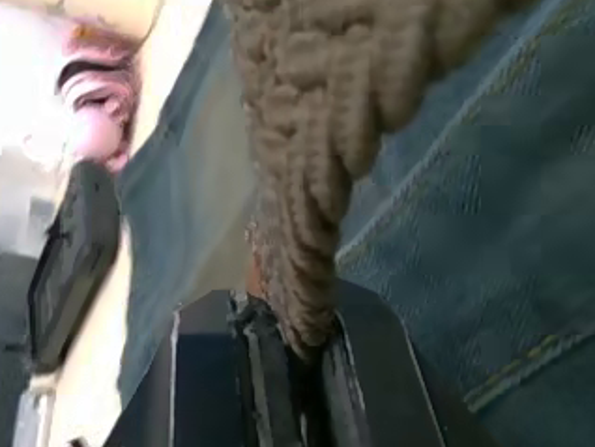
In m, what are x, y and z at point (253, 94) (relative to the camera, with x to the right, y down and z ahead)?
(-0.005, -0.014, 0.080)

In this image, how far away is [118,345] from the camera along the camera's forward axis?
0.571 metres

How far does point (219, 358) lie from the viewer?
69mm

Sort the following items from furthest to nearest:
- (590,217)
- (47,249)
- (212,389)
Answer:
(47,249) → (590,217) → (212,389)

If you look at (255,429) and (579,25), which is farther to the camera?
(579,25)

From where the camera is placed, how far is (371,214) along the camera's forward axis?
22.8cm

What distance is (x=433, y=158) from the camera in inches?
8.01

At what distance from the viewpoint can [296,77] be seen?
0.239ft

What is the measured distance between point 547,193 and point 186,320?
0.110 metres

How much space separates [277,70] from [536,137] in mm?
110

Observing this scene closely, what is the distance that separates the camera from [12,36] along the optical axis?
2.431 ft

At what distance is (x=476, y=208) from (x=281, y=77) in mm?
121

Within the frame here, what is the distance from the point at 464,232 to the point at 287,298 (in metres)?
0.124

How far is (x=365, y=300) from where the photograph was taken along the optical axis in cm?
7.7

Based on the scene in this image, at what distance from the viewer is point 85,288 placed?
641 mm

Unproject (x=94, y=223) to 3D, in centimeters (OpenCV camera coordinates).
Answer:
(-17.4, 0.0, 61.7)

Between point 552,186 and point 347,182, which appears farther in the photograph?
point 552,186

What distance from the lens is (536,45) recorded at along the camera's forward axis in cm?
17.2

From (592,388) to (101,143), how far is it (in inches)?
22.39

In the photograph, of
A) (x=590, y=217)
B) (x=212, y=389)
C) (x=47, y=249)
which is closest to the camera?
(x=212, y=389)

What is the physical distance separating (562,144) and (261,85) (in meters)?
0.102

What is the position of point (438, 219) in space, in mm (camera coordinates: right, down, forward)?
(38, -1, 202)

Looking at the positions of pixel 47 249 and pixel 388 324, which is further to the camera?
pixel 47 249
